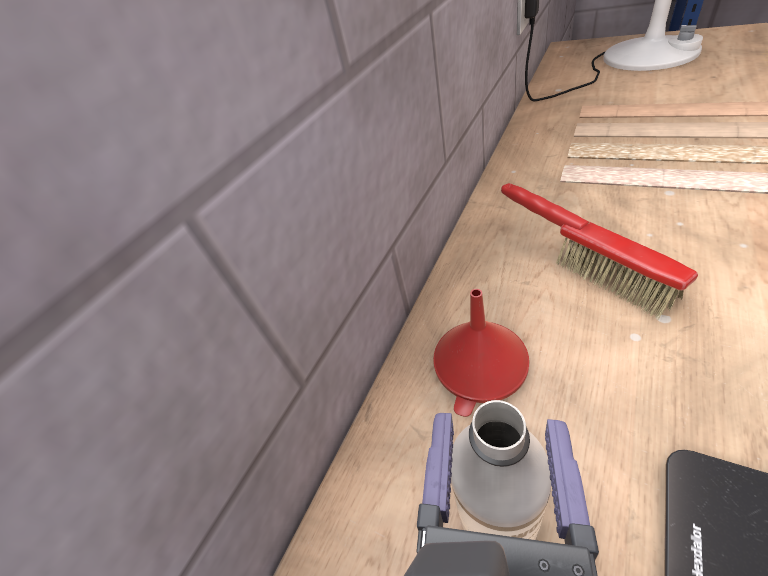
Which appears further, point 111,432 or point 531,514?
point 531,514

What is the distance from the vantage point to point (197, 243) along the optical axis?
9.26 inches

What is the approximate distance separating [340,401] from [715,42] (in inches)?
49.79

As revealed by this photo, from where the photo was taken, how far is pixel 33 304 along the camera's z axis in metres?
0.169

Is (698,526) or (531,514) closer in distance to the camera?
(531,514)

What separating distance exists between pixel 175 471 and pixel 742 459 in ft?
1.569

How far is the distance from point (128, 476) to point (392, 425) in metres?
0.278

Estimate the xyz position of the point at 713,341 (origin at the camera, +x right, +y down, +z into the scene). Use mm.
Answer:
(373, 61, 437)

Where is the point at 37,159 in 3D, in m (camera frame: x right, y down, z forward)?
(-0.145, -0.054, 0.161)

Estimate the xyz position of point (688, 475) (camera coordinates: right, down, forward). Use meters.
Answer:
(0.268, 0.165, 0.340)

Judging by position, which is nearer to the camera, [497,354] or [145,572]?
[145,572]

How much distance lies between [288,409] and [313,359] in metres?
0.050

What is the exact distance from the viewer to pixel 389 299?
1.632 feet

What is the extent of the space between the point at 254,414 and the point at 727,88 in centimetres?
108.6

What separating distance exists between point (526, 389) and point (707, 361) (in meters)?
0.195

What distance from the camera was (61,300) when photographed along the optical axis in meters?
0.178

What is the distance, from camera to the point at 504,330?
46.4 centimetres

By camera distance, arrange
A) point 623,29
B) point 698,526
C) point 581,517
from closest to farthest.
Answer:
point 581,517
point 698,526
point 623,29

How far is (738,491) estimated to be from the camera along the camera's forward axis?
0.325 metres

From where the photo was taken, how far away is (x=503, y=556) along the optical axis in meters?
0.100

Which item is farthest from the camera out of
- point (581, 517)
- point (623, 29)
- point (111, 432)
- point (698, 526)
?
point (623, 29)

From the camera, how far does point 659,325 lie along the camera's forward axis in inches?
18.28

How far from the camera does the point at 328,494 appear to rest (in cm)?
40.9
